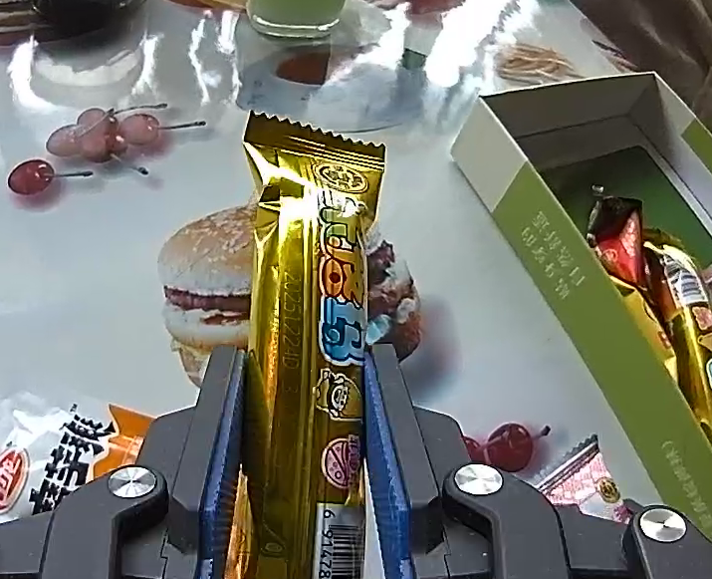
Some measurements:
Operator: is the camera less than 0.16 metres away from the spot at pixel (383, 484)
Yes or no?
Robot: yes
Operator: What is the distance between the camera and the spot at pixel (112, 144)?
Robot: I'd say 23.3 centimetres.
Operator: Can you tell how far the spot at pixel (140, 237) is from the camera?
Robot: Looks like 21.4 centimetres.
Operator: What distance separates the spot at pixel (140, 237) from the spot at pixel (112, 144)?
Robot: Best guess: 4.9 centimetres.
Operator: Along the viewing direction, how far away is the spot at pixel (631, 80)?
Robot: 30.2 centimetres, roughly.
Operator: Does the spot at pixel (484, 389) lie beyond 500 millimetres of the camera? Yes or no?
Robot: no
